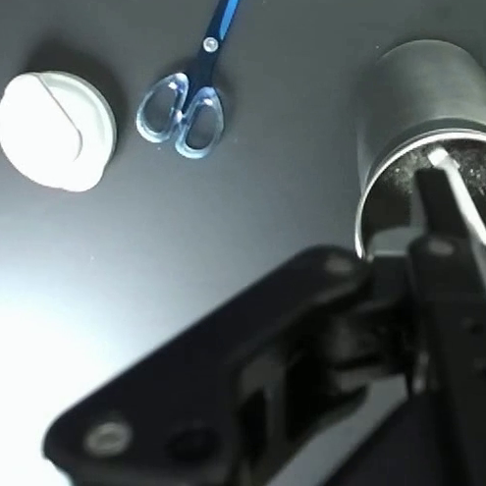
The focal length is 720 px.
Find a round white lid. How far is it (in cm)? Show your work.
Pixel: (55, 118)
Edge pixels: (33, 180), (77, 77)
Size in pixels = sqrt((77 - 33)^2 + (180 - 77)^2) = 112 px
Actual size ≈ 8.9 cm
Depth = focal length * actual size / size in pixels = 720 * 8.9 / 112 = 57.2 cm
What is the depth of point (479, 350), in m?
0.09
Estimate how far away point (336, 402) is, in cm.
12.3
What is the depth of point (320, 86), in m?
0.53
